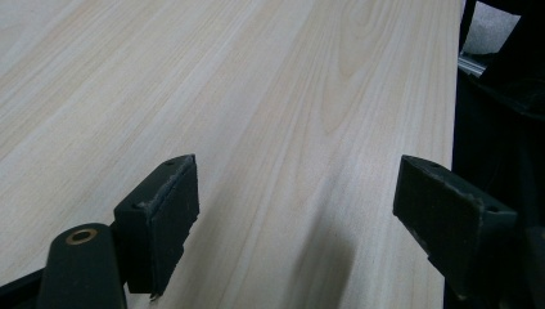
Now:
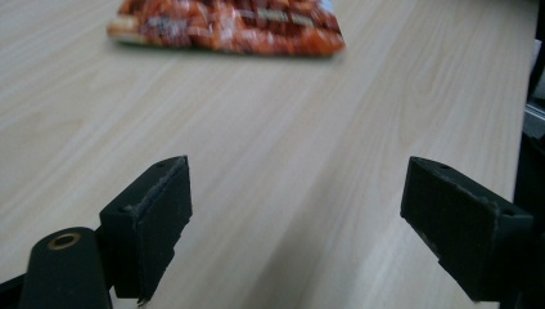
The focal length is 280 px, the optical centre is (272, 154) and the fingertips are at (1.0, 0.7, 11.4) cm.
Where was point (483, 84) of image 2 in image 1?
[420, 14]
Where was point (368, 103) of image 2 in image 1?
[304, 38]
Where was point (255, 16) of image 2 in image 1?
out of view
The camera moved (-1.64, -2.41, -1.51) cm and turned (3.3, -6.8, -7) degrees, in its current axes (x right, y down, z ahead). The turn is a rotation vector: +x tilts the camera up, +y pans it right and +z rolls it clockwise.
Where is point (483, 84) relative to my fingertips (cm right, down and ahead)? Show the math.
In image 1: (420, 14)
Lens distortion: small
Without the rotation = (420, 14) rotated by (-3.3, 6.8, 7) degrees = (477, 46)
Shift in y = 46 - 84 = -38 px
Pixels from centre = 46 - 154 = -108 px
Depth = (focal length * move down - pixels from centre * move ahead) / shift = (280 * (-2.41) - (-108) * (-1.51)) / (-38) = (-674.8 - 163.08) / (-38) = -837.88 / (-38) = 22.0 cm
Right of the camera: about 16.8 cm
Down from the camera: about -5.6 cm
From the fingertips = (right, down, depth) - fingertips = (16.8, -5.6, 22.0) - (1.0, 0.7, 11.4) = (15.8, -6.3, 10.6) cm
Between the fingers? no
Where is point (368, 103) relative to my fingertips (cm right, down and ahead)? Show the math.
In image 1: (304, 38)
Lens distortion: small
Without the rotation = (304, 38) rotated by (-3.3, 6.8, 7) degrees = (350, 61)
Shift in y = 61 - 103 = -42 px
Pixels from centre = 61 - 154 = -93 px
Depth = (focal length * move down - pixels from centre * move ahead) / shift = (280 * (-2.41) - (-93) * (-1.51)) / (-42) = (-674.8 - 140.43) / (-42) = -815.23 / (-42) = 19.4 cm
Right of the camera = (x - centre x) * depth / focal length = (368 - 272) * 19.4 / 280 = 6.7 cm
Down from the camera = (y - centre y) * depth / focal length = (103 - 154) * 19.4 / 280 = -3.5 cm
From the fingertips = (right, down, depth) - fingertips = (6.7, -3.5, 19.4) - (1.0, 0.7, 11.4) = (5.7, -4.2, 8.0) cm
Between the fingers? no
